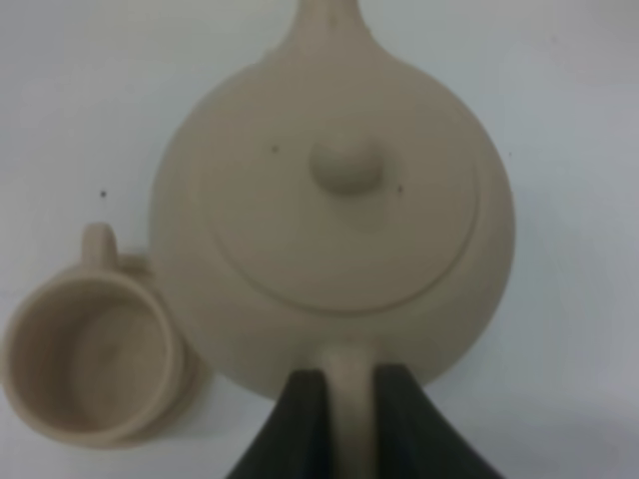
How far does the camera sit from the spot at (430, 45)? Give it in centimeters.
Around 31.4 centimeters.
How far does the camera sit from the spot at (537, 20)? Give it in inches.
Looks like 13.1 inches.
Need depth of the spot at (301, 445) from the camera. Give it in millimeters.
Maybe 87 millimeters.
